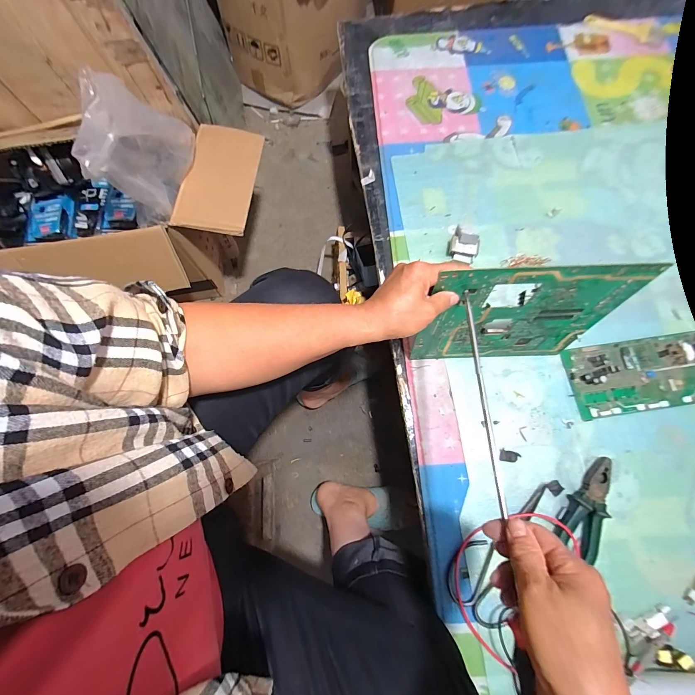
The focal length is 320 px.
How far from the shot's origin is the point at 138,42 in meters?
0.552

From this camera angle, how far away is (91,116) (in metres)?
0.507

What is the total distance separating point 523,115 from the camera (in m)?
0.676

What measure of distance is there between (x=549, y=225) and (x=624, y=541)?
0.516 m

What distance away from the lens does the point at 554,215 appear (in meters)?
0.598

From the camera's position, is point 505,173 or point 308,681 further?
point 505,173

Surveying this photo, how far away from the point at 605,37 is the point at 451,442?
0.961 metres

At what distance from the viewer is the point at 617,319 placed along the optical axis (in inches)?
21.04

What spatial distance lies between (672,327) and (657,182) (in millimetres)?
292

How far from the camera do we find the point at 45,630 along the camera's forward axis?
0.148 m

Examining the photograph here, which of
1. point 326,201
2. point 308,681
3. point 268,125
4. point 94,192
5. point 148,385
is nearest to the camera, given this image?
point 148,385

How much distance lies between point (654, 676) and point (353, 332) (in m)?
0.563

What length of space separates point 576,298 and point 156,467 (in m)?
0.458

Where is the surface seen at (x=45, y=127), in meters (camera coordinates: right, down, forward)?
(-0.595, -0.433, 0.636)

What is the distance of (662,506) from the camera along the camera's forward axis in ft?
1.508

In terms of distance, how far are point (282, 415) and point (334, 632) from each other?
18.74 inches

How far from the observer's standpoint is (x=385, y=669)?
0.350 metres

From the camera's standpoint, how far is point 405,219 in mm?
609

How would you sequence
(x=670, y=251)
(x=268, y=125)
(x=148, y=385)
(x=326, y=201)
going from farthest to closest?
(x=268, y=125) > (x=326, y=201) > (x=670, y=251) > (x=148, y=385)

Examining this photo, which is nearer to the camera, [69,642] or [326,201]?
[69,642]

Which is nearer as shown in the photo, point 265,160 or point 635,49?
point 635,49

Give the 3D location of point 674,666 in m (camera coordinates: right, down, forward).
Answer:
(0.405, 0.395, 0.401)

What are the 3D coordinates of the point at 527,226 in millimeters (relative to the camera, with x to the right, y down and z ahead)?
(330, -223, 594)
